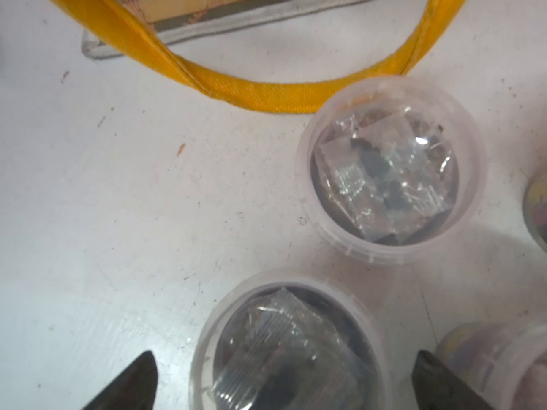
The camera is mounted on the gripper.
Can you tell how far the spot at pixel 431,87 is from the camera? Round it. 11 centimetres.
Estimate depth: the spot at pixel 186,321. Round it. 16 centimetres.
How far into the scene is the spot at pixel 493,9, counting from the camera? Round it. 18 centimetres.
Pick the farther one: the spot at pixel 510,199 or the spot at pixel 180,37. The spot at pixel 180,37.
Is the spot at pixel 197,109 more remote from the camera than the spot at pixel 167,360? Yes.
